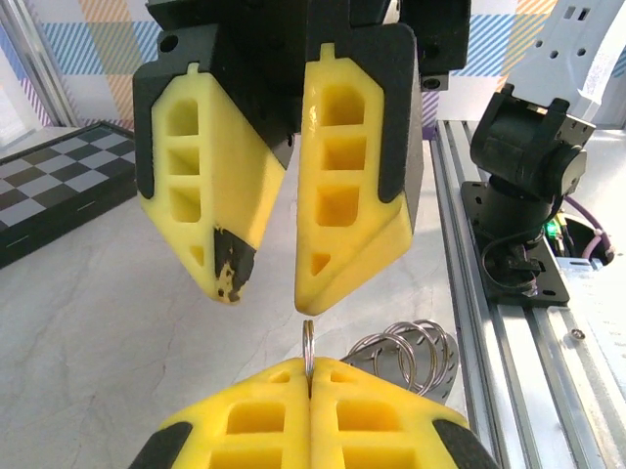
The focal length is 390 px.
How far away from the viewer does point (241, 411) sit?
7.2 centimeters
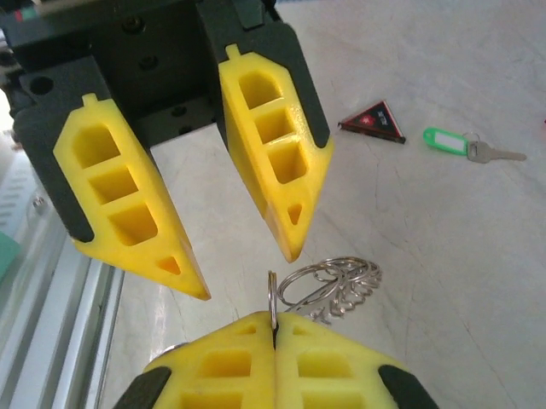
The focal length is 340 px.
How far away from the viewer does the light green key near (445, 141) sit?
32.6 centimeters
